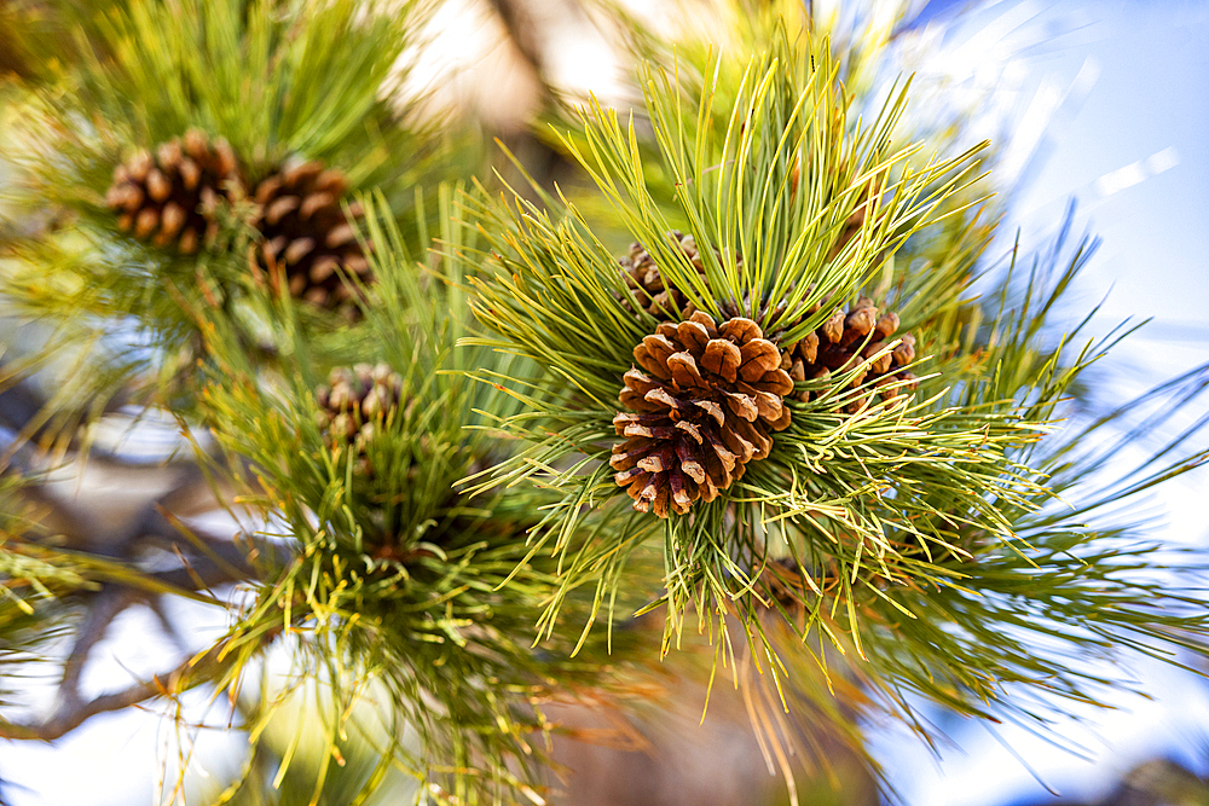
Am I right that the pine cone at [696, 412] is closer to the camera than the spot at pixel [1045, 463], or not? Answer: Yes
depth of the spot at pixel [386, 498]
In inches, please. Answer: 15.1 in
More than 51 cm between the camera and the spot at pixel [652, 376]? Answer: No
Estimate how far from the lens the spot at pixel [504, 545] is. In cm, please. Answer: 39.2 cm
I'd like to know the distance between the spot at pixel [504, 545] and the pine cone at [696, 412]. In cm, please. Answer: 13.9 cm
